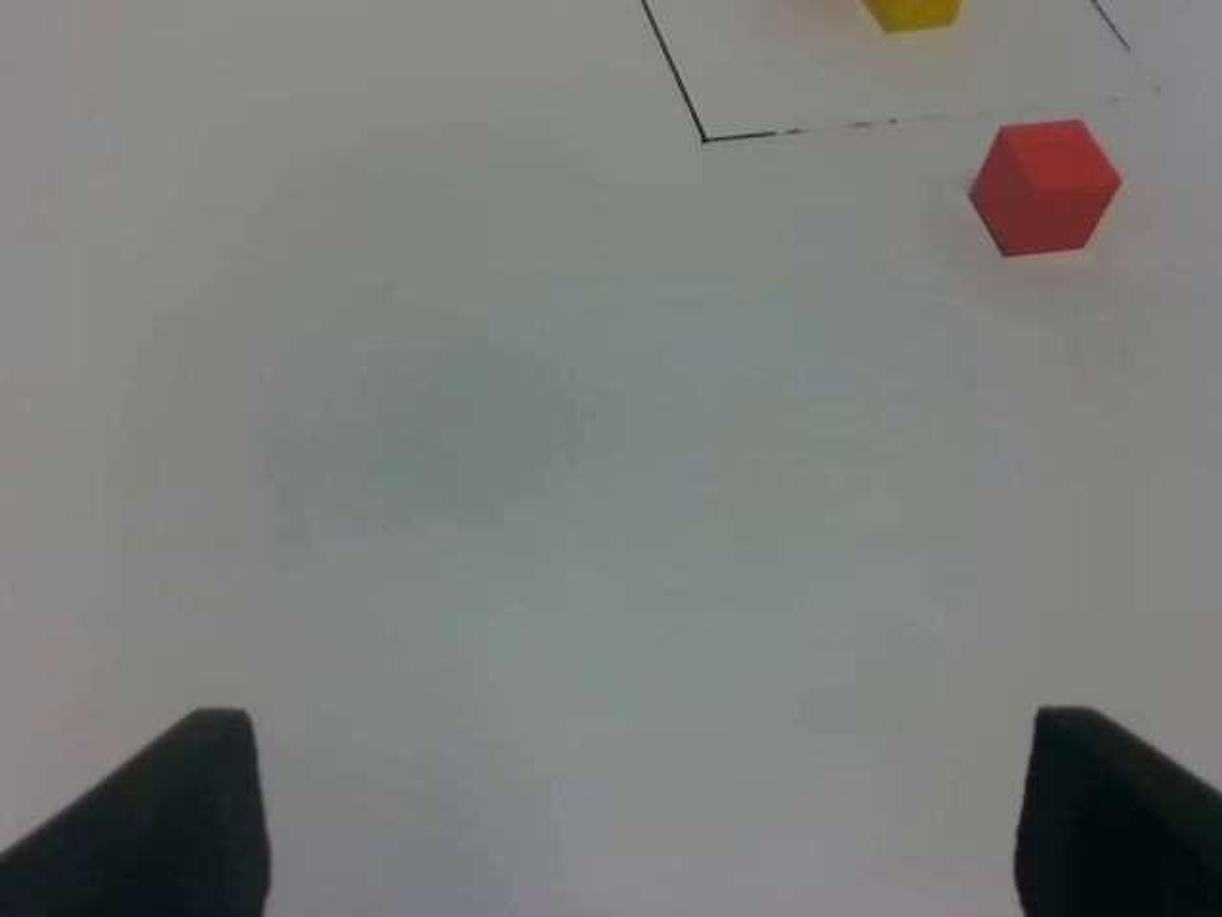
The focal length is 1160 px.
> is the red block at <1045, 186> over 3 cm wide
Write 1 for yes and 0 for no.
1
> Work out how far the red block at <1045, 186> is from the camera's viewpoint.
456 mm, roughly.
